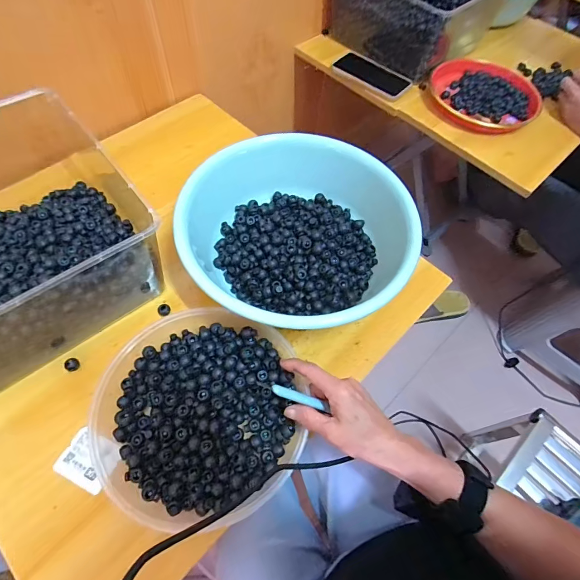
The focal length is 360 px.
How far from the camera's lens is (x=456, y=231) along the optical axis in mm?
1342

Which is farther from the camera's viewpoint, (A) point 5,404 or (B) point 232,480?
(A) point 5,404

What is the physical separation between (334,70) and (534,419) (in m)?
0.789

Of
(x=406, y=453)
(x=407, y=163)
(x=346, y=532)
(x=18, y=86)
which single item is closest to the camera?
(x=406, y=453)

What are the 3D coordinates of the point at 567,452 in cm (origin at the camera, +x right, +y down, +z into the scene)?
(47.0, 27.5, 61.2)

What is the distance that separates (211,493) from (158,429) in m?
0.086

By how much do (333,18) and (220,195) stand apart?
587mm

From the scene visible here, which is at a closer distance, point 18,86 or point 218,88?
point 18,86

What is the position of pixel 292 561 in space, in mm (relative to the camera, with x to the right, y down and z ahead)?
(2, 310, 413)

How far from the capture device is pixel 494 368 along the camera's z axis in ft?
3.380

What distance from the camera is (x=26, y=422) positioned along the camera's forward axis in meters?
0.436

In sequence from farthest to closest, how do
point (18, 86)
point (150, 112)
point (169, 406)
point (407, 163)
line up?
point (407, 163) → point (150, 112) → point (18, 86) → point (169, 406)

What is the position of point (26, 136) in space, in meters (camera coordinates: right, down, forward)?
(-0.422, -0.247, 0.580)

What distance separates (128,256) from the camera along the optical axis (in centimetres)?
45.1

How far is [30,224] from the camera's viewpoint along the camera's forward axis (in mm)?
507

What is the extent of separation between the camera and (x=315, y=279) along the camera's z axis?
0.480 meters

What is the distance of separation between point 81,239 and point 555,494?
0.819 m

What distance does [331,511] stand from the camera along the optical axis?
0.461m

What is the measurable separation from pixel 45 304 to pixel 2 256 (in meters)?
0.142

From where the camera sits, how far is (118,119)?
0.648 meters

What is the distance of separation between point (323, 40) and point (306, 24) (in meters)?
0.048

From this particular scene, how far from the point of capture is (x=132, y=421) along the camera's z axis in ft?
1.320

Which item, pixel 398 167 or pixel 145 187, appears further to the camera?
pixel 398 167
